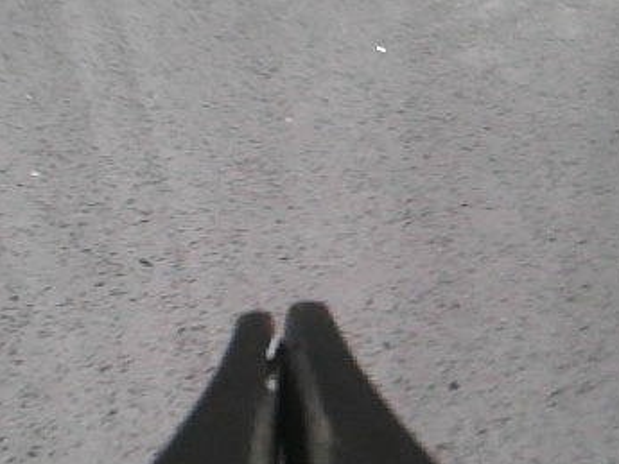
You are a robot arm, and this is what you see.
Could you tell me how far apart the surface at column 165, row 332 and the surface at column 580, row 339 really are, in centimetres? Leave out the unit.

14.6

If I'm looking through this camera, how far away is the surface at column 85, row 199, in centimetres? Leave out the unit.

37.6

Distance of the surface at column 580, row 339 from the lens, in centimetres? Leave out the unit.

32.0

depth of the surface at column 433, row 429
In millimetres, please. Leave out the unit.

292

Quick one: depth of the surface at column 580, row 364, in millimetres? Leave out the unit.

312

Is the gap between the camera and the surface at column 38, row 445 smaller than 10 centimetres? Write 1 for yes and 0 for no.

0

